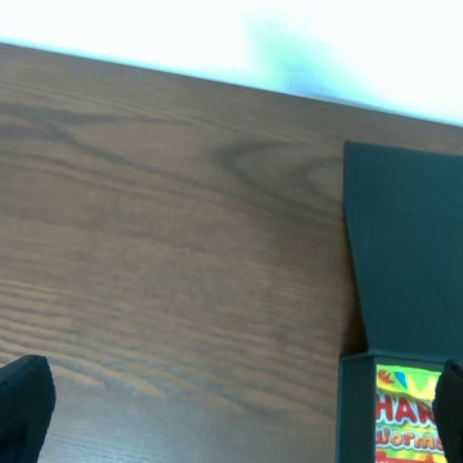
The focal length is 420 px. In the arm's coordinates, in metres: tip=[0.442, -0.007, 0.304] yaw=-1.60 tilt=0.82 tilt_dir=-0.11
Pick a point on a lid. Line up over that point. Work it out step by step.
Lid: pixel (459, 296)
Spot straight below the gripper: (208, 386)
Gap right in the picture ≈ 0.224 m
Gap up in the picture ≈ 0.081 m
Picture right, in the arm's axes = (cos(yaw), sin(yaw)) = (cos(-1.60), sin(-1.60)) = (-0.029, -1.000)
Picture up, in the arm's axes = (-sin(yaw), cos(yaw)) = (1.000, -0.029)
Move = gap right × picture right + gap up × picture up = 0.224 × (-0.029, -1.000) + 0.081 × (1.000, -0.029) = (0.075, -0.226) m
New position = tip + move = (0.442, -0.007) + (0.075, -0.226) = (0.517, -0.233) m
Distance to move = √(0.075² + (-0.226)²) = 0.238 m
Lined up before moving (within 0.02 m)? 0.238 ≥ 0.02, so no
